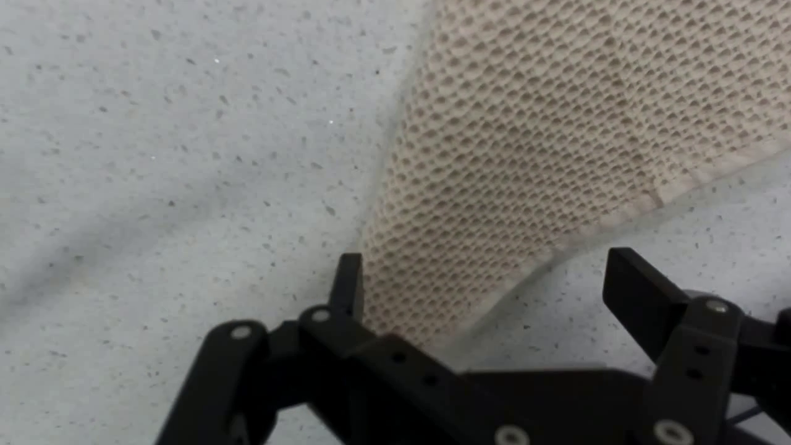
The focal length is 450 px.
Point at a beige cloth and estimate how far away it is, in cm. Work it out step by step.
Pixel: (591, 102)
Opposite edges: (386, 172), (730, 172)
Apparent size = 730 - 386 = 344 px
Real size: about 13.0 cm
Depth = focal length * real size / apparent size = 450 * 13.0 / 344 = 17.0 cm
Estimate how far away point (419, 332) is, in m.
0.198
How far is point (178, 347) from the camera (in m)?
0.209
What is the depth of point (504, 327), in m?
0.212
